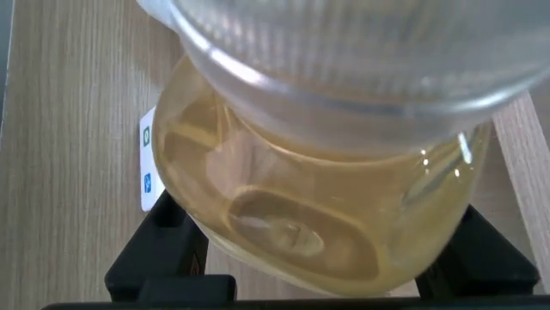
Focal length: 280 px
Q1. So how far away from us is the spot at pixel (93, 297) in this picture, in cm? Leave out the unit.
A1. 22.2

Q2. Checking: how far is the spot at pixel (64, 86) from my camera right now, in cm? Leave out the unit.
A2. 24.9

Q3. closer one? the spot at pixel (516, 284) / the spot at pixel (163, 58)
A3. spot at pixel (516, 284)

Q4. What's the range from the camera to the spot at pixel (103, 40), in cm? Leave out the unit.
A4. 28.0

Q5. I want to know how far the spot at pixel (52, 156) is from the camera. I need it in cm. Leave out the unit.
A5. 23.1

Q6. How much distance separates the camera from the spot at pixel (99, 64), in cm? Leave out the unit.
A6. 27.2

